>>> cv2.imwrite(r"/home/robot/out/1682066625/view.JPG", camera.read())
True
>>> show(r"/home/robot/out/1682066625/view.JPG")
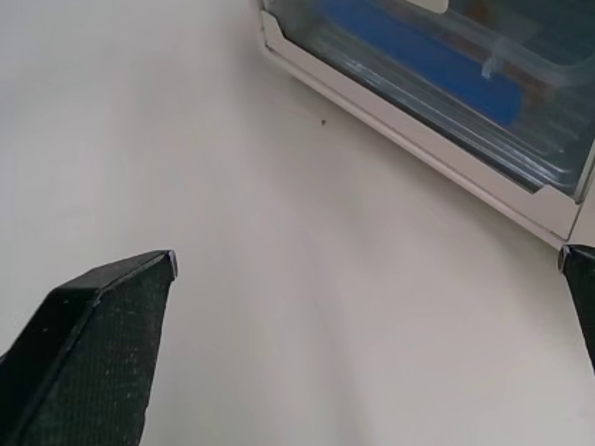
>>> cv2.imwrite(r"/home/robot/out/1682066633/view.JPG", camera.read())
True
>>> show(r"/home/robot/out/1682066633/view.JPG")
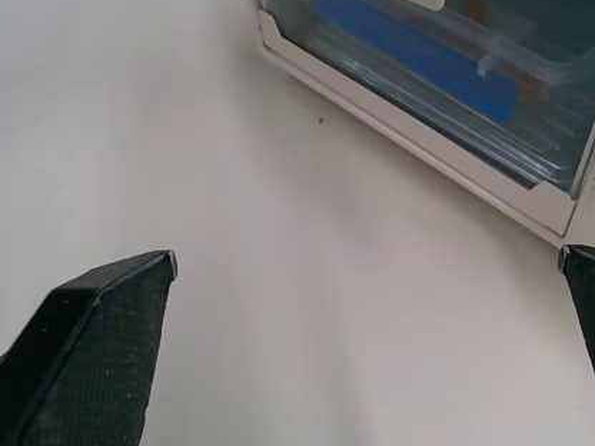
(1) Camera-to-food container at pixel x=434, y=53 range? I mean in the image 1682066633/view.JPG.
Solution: It's roughly 29.3 centimetres from the lens.
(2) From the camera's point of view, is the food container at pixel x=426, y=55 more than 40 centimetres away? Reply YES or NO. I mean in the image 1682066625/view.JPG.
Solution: NO.
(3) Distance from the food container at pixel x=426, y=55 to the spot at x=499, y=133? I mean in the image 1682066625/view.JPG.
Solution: It's about 5.8 centimetres.
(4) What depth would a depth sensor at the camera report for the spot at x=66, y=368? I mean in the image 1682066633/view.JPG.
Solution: Around 6.7 centimetres.
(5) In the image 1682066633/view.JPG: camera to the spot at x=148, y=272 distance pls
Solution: It's 9.4 centimetres away.
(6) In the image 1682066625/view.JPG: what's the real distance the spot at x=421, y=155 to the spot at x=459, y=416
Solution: Close to 15.1 centimetres.
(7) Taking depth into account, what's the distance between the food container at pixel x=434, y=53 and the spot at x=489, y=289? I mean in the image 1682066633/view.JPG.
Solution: About 12.9 centimetres.
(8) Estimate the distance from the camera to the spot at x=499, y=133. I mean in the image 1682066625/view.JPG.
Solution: 28.3 centimetres.
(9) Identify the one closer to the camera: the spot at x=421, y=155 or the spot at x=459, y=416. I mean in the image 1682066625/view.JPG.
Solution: The spot at x=459, y=416 sits closer.
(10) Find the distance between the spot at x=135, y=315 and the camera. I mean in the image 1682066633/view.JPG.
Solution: I'd say 8.8 centimetres.
